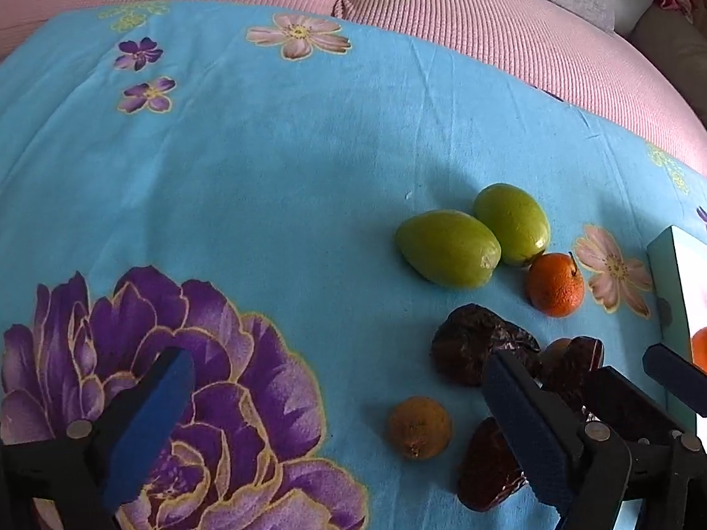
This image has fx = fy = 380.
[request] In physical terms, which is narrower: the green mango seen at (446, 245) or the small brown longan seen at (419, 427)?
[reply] the small brown longan
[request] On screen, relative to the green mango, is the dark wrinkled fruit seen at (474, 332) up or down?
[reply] down
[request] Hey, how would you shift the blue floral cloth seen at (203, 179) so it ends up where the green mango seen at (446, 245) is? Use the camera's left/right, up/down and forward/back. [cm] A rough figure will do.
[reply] 12 centimetres to the right / 4 centimetres down / 2 centimetres back
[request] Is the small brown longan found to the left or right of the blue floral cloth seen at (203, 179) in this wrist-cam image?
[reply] right
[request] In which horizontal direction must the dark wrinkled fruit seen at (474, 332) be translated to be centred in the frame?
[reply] left
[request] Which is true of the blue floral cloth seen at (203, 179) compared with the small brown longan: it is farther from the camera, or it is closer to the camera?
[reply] farther
